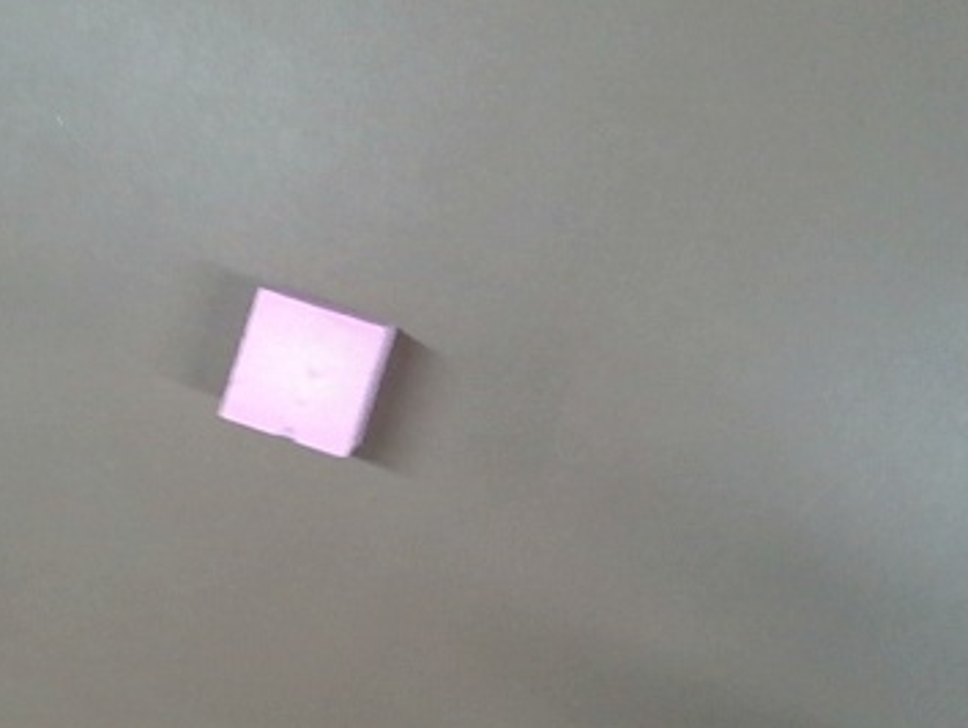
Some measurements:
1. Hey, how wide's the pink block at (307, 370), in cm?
6.3cm
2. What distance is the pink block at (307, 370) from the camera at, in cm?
47.7cm
